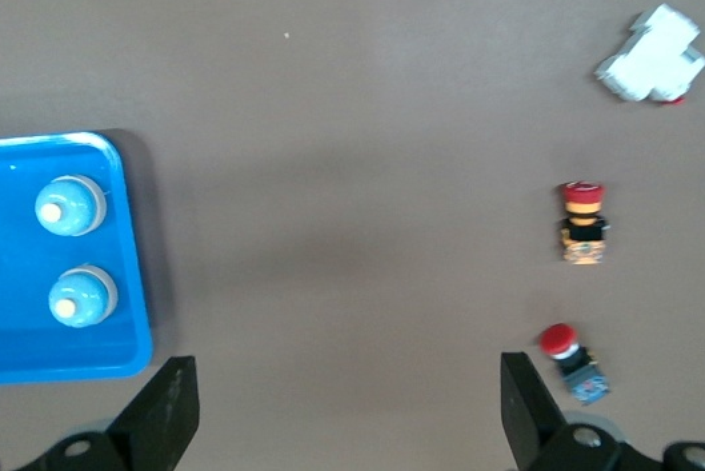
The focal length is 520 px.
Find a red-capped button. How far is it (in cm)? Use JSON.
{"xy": [556, 340], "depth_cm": 51.9}
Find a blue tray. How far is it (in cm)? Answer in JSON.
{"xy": [8, 260], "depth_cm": 56.5}
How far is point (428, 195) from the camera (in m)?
0.526
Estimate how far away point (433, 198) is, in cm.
52.7
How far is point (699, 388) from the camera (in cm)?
54.2
